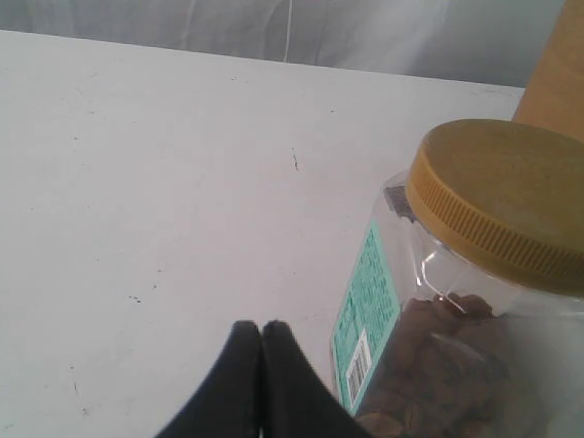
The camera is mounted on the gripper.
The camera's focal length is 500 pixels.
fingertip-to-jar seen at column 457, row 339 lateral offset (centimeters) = 7.3 right
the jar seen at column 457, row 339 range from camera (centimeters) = 18.8
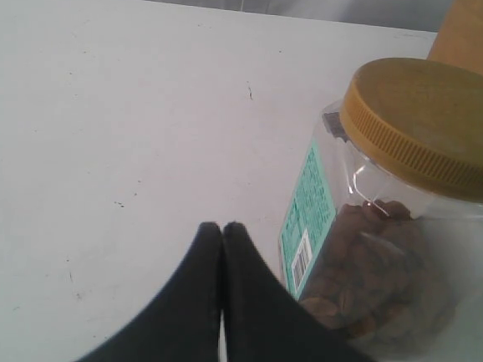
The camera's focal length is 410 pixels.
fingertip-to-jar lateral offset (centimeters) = 7.3 right
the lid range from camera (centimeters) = 18.2
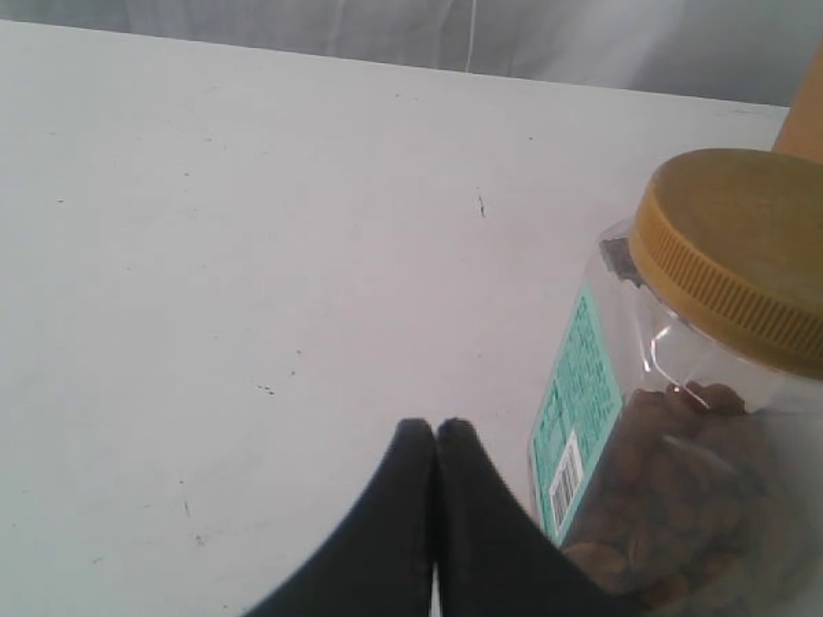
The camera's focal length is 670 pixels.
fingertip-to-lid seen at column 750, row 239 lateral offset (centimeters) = 8.5 right
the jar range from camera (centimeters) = 18.8
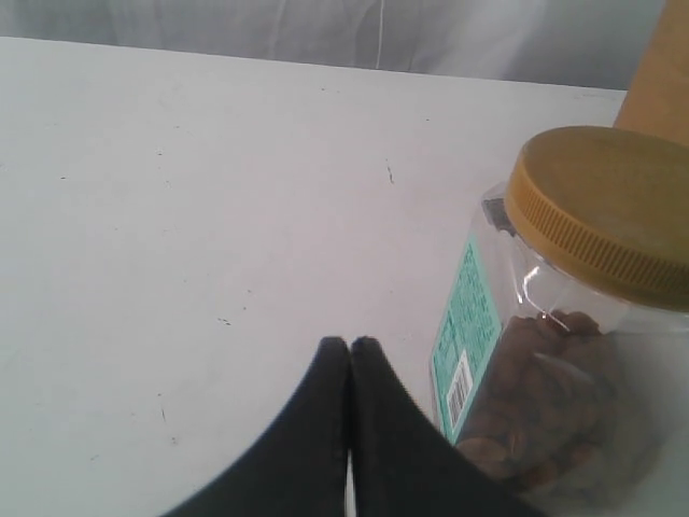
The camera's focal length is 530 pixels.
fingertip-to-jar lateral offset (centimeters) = 7.5 right
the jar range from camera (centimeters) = 18.8
